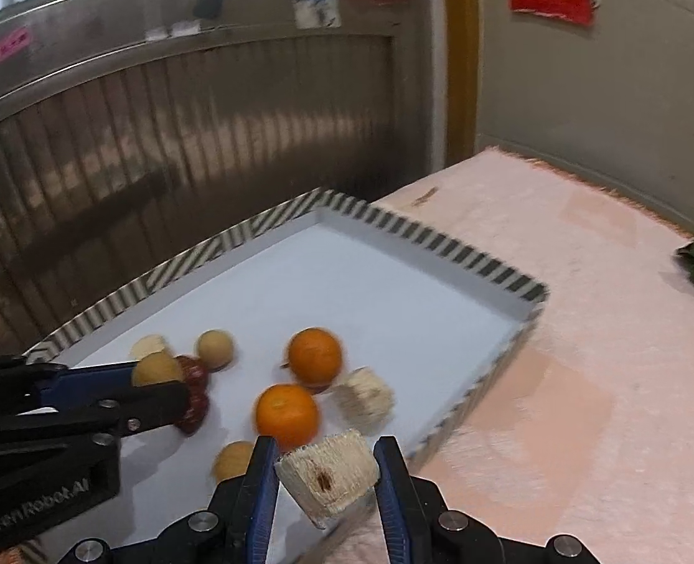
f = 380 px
Along the viewing direction, how far away is the point at 463,502? I need it in cm.
Answer: 15.6 cm
How far into the scene is the point at 625,192, counting from the camera? I need it in cm.
Answer: 57.5 cm
Say how much deeper the point at 596,208 sits than the point at 579,508. I need it in cm.
Answer: 29.2 cm
Out of the point at 580,489 and the point at 177,138, which is closer in?
Answer: The point at 580,489
In three-dimensional space, how far apart are the point at 579,508 and the point at 580,489? I need it in cm.
Answer: 1.1 cm
How far from the camera would you say the point at 447,218 is? I need it in cm.
Answer: 38.8 cm
